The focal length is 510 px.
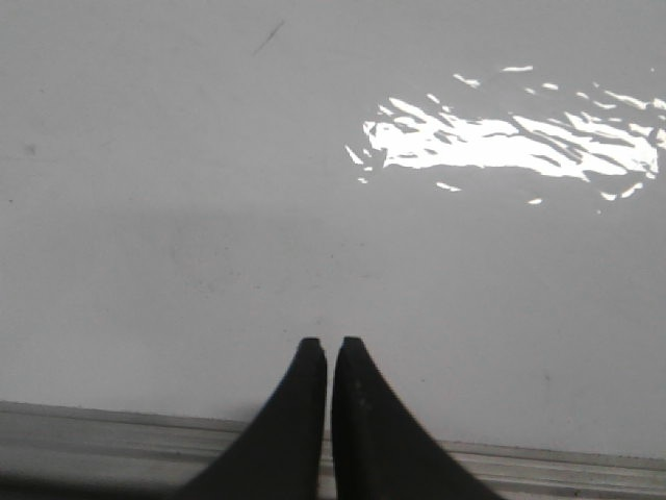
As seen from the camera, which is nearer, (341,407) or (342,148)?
(341,407)

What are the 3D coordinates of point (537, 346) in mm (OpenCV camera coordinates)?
(63, 36, 160)

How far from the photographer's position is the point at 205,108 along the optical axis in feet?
0.58

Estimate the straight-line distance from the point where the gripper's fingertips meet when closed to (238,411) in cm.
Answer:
5.1

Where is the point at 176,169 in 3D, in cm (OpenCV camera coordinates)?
(-5.2, -2.0, 17.0)

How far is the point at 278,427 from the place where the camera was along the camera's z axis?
0.08 meters

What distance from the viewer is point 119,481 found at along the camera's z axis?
13.8 cm

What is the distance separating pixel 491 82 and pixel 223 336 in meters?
0.12

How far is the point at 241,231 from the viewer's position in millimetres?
166

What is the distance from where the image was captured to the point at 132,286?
161 mm

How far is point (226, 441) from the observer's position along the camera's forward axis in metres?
0.15

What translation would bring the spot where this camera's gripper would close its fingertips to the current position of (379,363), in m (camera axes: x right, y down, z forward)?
(0.014, 0.008, 0.042)

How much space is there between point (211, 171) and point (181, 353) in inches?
2.32

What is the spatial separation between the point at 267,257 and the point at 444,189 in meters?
0.06

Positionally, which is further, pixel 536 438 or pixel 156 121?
pixel 156 121

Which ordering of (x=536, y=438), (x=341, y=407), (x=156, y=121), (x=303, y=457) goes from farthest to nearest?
(x=156, y=121) → (x=536, y=438) → (x=341, y=407) → (x=303, y=457)

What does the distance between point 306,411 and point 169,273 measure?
95mm

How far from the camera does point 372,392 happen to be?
8.9cm

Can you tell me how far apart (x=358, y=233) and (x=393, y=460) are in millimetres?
102

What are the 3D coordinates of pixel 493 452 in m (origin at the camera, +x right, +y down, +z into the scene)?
(0.047, 0.065, 0.152)

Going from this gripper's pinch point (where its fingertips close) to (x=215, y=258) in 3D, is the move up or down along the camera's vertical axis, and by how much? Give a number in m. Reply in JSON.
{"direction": "up", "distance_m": 0.024}

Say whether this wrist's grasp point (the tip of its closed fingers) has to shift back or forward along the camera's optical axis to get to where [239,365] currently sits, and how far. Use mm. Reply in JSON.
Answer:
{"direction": "forward", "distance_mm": 41}

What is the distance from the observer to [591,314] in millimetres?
163

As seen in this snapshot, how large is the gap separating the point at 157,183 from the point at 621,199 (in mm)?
153

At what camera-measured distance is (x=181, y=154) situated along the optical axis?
172 millimetres

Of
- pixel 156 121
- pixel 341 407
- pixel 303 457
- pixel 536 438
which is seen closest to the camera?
pixel 303 457

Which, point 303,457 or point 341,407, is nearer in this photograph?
point 303,457
